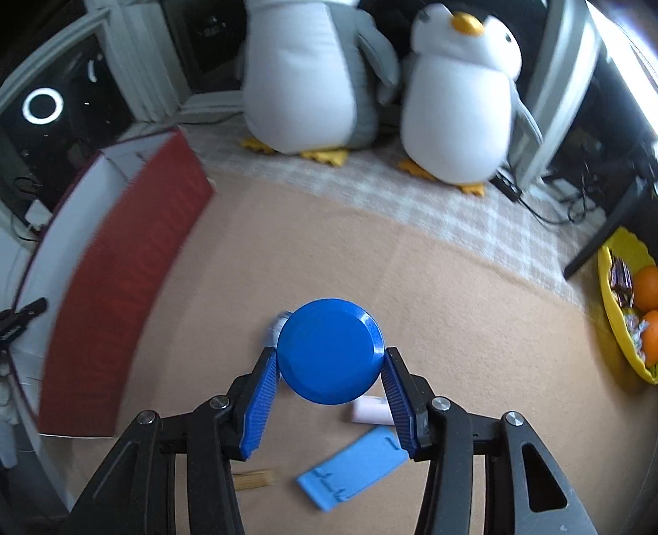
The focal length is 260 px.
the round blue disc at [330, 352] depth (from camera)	10.8 cm.
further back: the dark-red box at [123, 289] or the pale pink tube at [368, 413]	The dark-red box.
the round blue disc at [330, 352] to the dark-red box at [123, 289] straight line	19.7 cm.
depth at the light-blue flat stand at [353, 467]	14.0 cm.
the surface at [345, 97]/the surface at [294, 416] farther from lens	The surface at [345, 97].
